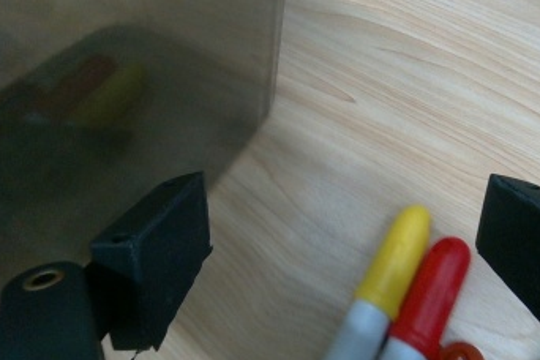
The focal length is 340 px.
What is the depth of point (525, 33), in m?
0.224
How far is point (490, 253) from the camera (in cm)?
8.7
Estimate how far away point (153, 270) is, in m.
0.066
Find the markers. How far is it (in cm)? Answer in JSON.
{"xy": [405, 272], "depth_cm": 12.7}
